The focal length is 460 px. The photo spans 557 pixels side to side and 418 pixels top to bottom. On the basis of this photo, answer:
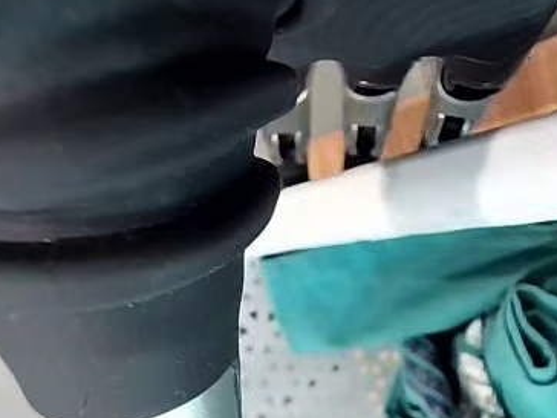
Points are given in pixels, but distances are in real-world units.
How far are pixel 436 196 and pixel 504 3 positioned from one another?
0.04m

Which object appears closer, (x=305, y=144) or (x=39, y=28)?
(x=39, y=28)

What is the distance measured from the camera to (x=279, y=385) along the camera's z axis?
201 millimetres

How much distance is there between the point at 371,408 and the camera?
21.8cm

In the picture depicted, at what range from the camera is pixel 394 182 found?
0.11 m

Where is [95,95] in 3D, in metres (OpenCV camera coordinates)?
(-0.015, -0.010, 0.044)

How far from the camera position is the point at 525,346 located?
5.58 inches

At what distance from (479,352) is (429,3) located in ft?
0.42

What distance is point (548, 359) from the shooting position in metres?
0.14

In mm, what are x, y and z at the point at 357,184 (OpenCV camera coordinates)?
(21, -6, 123)

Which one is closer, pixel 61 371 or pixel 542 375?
pixel 61 371

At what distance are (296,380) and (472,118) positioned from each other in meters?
0.14

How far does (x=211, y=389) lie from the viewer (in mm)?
65

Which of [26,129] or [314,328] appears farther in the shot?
[314,328]

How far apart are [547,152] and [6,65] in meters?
0.08

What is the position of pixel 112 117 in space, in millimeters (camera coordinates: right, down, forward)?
(-14, -8, 44)

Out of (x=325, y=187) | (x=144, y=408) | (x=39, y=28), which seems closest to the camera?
(x=39, y=28)

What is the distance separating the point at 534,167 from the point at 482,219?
0.058 feet

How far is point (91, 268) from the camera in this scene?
4.9 centimetres

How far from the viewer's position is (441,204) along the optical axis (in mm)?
100

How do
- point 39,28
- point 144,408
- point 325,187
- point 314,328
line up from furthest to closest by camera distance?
point 314,328
point 325,187
point 144,408
point 39,28

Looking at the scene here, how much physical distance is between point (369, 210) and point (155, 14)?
8.5 cm

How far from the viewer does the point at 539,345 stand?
5.47 inches
